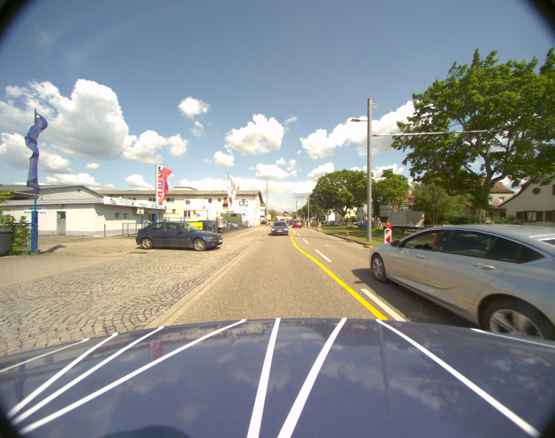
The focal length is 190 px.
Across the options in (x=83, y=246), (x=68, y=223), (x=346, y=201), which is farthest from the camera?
(x=346, y=201)

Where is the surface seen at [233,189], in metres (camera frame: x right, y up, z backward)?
(-5.06, 3.53, -21.90)

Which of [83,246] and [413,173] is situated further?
[413,173]

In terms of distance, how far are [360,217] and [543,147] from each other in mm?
57432

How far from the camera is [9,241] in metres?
7.81

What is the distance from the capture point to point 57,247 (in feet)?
36.6

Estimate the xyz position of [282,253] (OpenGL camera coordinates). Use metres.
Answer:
(0.21, -1.65, -10.02)

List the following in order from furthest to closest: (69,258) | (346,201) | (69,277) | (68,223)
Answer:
1. (346,201)
2. (68,223)
3. (69,258)
4. (69,277)

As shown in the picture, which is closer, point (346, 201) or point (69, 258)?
point (69, 258)

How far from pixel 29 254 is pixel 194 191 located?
1662 inches

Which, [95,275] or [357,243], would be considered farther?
[357,243]

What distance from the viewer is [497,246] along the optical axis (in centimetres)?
235

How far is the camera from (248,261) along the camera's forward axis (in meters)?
8.09

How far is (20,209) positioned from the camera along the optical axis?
52.4 ft

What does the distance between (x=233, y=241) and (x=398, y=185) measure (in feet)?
82.1

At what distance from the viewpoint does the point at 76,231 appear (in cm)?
1599

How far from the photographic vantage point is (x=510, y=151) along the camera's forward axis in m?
13.8

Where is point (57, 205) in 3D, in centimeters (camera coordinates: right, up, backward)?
(-1809, 128, -1593)

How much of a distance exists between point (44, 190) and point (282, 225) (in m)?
35.8

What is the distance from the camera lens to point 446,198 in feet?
91.8

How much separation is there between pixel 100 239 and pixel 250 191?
113 ft

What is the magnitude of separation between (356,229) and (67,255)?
34.5 meters

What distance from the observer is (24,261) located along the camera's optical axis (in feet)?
24.9
